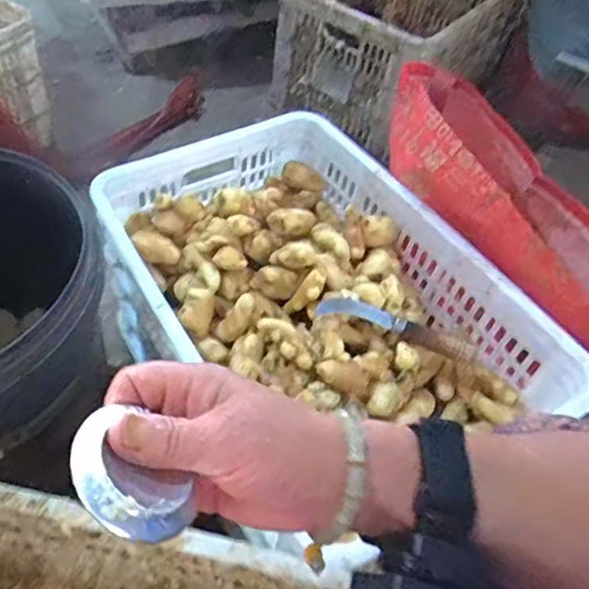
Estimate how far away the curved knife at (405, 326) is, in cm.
65.9
